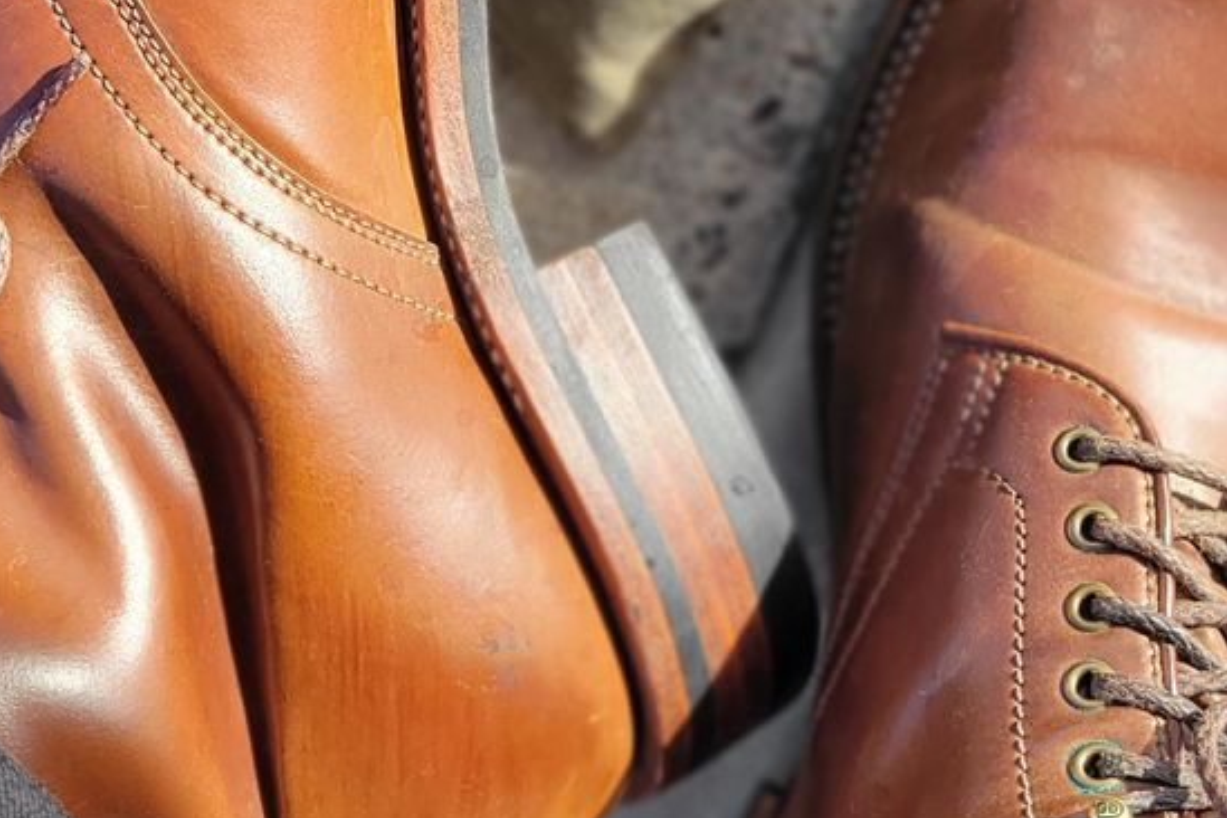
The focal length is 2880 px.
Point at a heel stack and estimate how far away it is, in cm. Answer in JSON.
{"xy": [687, 506], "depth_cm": 43.1}
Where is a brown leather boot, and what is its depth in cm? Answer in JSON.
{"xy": [1069, 593], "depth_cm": 42.9}
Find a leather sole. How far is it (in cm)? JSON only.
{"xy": [537, 327], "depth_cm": 42.5}
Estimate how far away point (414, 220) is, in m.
0.420
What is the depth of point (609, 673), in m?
0.419
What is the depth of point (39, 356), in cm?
38.8
